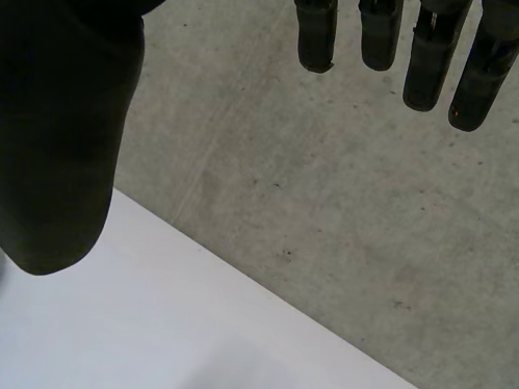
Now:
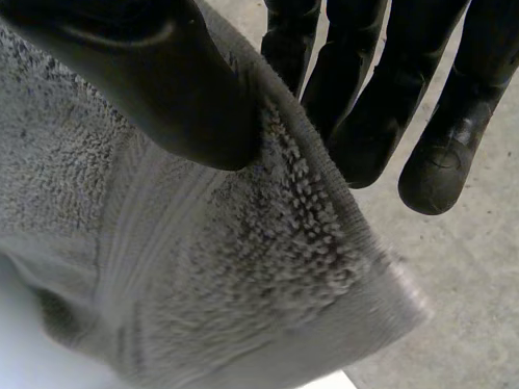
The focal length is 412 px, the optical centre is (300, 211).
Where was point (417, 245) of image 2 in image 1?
[422, 217]
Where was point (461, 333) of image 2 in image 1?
[490, 289]
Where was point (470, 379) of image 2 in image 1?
[513, 331]
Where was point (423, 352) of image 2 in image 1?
[460, 320]
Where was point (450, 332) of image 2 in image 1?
[480, 292]
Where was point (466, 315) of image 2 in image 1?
[490, 271]
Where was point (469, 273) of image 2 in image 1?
[480, 228]
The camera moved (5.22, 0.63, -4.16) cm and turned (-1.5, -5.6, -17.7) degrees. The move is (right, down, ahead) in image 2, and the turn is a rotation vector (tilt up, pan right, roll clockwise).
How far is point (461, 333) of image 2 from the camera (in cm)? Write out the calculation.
In image 1: (490, 289)
Lens distortion: small
With the camera's turn undone = (490, 289) rotated by (1.5, 5.6, 17.7) degrees = (506, 344)
Shift in x = 506 - 461 = 45 px
Pixels from centre = 506 - 300 = 206 px
Depth = (focal length * move right - pixels from centre * move ahead) / shift = (412 * 5.22 - 206 * (-4.16)) / 45 = (2150.64 - (-856.96)) / 45 = 3007.6 / 45 = 66.8 cm
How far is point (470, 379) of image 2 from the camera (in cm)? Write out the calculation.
In image 1: (513, 331)
Lens distortion: small
With the camera's turn undone = (513, 331) rotated by (1.5, 5.6, 17.7) degrees = (516, 393)
Shift in x = 516 - 470 = 46 px
Pixels from centre = 516 - 300 = 216 px
Depth = (focal length * move right - pixels from centre * move ahead) / shift = (412 * 5.22 - 216 * (-4.16)) / 46 = (2150.64 - (-898.56)) / 46 = 3049.2 / 46 = 66.3 cm
